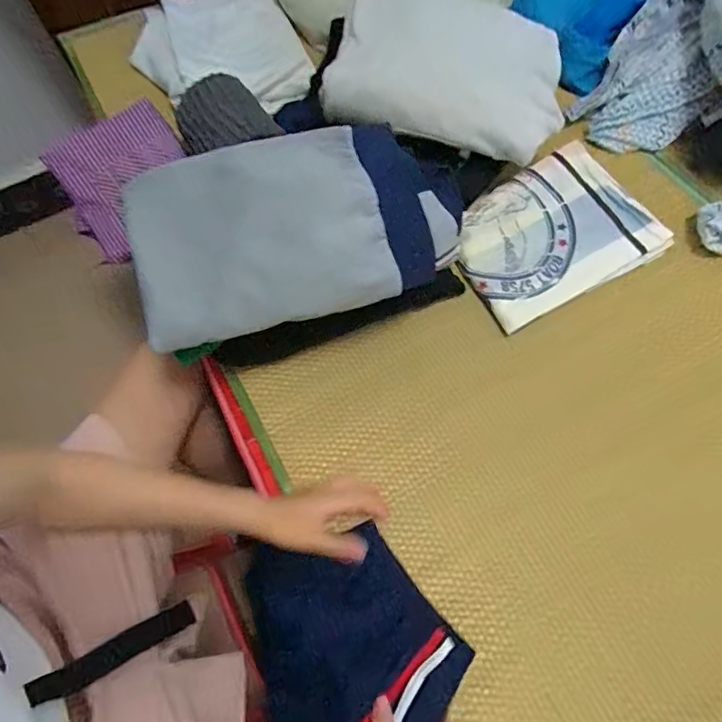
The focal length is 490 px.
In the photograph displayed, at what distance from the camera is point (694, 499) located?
58.3 centimetres

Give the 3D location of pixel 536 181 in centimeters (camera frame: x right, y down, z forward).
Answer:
(25.8, -26.6, 72.5)

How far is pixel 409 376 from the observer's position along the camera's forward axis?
64.7 cm

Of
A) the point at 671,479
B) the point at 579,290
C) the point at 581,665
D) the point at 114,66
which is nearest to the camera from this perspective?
the point at 581,665

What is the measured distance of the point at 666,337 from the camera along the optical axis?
65.3cm

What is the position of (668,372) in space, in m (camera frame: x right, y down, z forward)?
(0.388, 0.014, 0.636)

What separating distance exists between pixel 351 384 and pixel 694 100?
684 mm

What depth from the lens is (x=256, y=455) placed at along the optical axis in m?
0.611

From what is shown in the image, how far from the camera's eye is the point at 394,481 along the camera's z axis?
0.599 metres

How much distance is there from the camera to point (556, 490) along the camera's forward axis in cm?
58.9

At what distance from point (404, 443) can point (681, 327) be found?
1.299 feet

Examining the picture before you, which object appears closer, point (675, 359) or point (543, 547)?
point (543, 547)

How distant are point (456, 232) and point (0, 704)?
51.9 centimetres

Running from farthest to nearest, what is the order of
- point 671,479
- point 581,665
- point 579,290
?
point 579,290
point 671,479
point 581,665

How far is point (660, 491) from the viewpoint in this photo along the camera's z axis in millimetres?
587

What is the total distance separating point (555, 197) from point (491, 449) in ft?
1.268

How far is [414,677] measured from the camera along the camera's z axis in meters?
0.469

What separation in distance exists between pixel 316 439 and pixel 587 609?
0.352 meters

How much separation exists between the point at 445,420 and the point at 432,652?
0.836 feet

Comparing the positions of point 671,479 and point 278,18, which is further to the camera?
point 278,18

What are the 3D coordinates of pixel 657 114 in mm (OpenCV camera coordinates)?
(461, -385, 768)

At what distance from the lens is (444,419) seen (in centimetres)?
62.8

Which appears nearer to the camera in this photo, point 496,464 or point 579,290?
point 496,464
